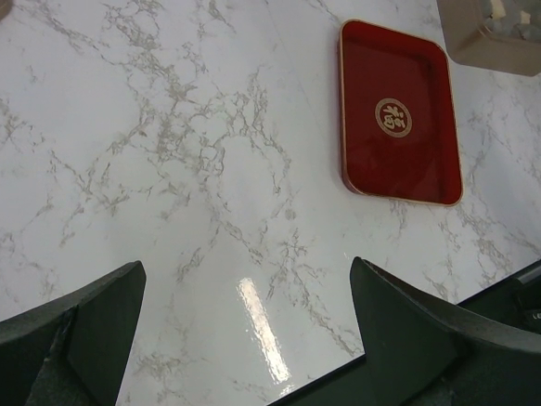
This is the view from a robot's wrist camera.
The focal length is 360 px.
1. How far are the pincers' tips from the gold emblem at (393,116)? I need it in millimeters. Format: JSON
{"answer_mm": 405}
2. Camera view: the red tray at (399,146) left or right of the gripper? Format: JSON
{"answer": "right"}
